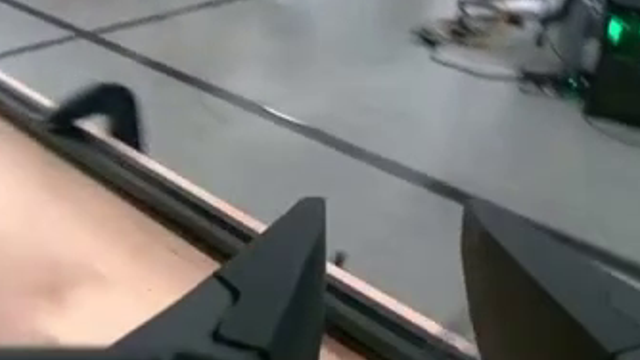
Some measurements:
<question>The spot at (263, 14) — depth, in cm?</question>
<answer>349.1 cm.</answer>
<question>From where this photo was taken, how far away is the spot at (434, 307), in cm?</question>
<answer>The spot at (434, 307) sits about 156.4 cm away.</answer>
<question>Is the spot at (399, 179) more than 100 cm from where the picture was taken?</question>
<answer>Yes.</answer>
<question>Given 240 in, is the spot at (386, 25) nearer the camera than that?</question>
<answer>Yes.</answer>
